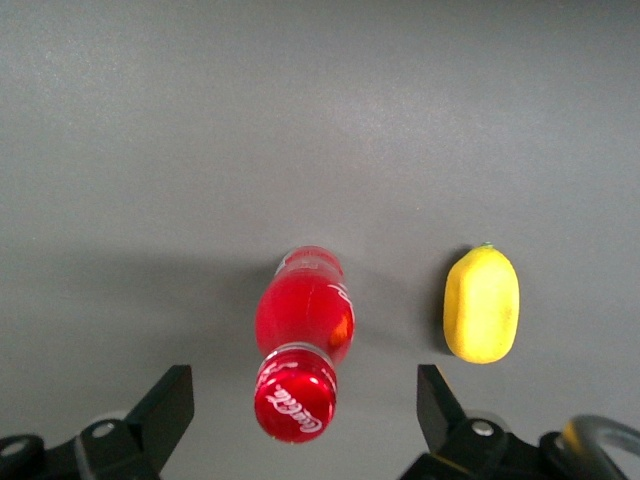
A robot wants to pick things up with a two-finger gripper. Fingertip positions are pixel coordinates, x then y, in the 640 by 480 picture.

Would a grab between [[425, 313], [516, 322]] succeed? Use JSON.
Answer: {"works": true}

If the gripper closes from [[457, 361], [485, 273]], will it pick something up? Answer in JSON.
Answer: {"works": false, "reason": "finger_hits_object"}

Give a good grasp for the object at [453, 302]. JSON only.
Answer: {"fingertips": [[419, 292], [527, 296]]}

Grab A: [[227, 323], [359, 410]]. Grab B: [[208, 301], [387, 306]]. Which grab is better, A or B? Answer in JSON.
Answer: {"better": "A", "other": "slips"}

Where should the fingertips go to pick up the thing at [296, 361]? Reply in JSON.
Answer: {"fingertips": [[234, 361], [360, 370]]}

